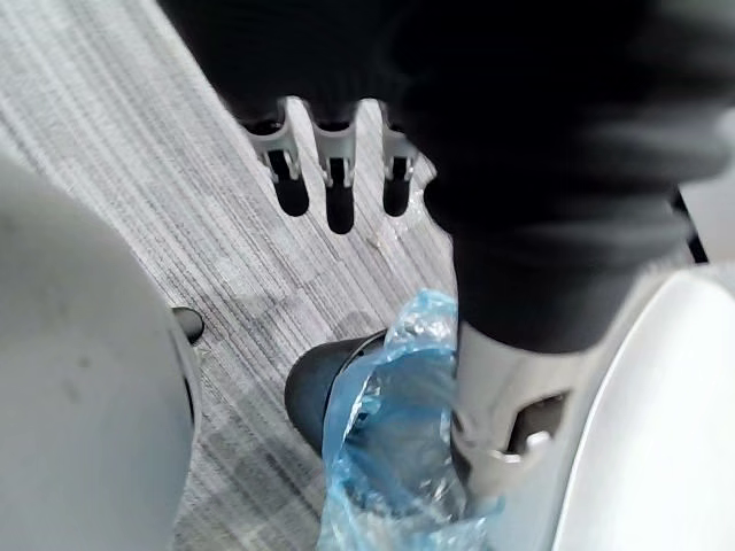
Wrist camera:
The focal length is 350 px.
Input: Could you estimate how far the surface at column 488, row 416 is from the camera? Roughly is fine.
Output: Depth: 7 cm.
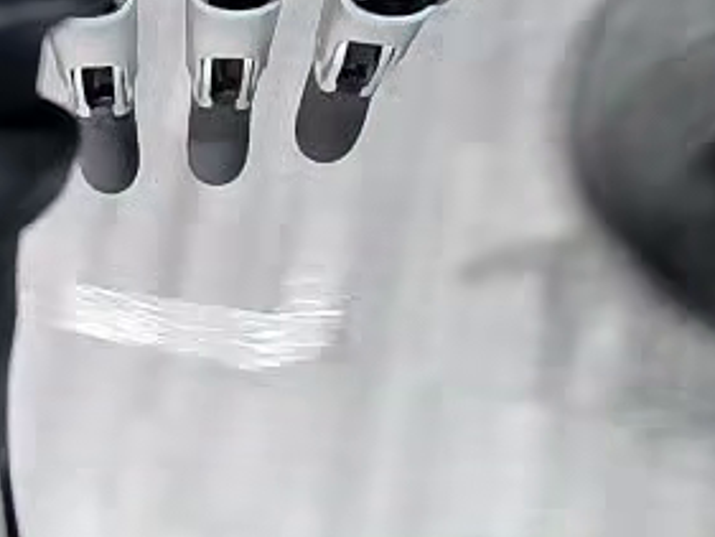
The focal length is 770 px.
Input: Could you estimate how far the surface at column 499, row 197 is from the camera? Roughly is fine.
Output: Depth: 65 cm.
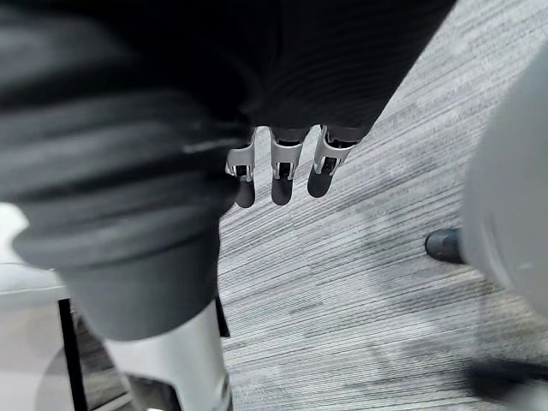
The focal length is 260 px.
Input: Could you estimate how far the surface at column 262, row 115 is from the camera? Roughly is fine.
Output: Depth: 7 cm.
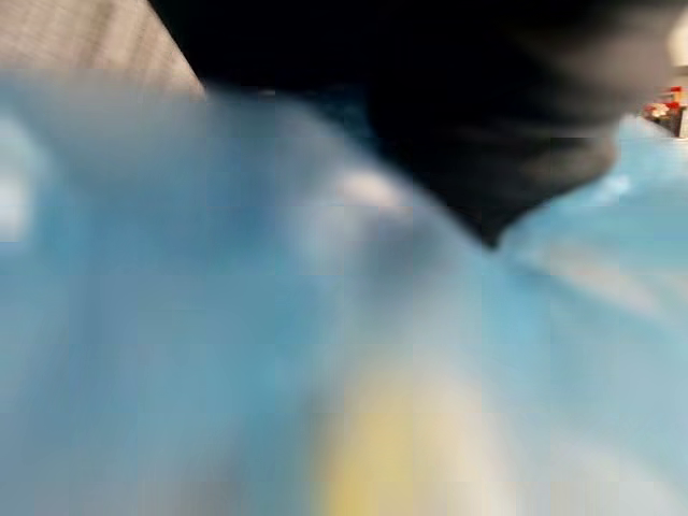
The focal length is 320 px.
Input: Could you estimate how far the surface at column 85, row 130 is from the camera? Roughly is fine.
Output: Depth: 9 cm.
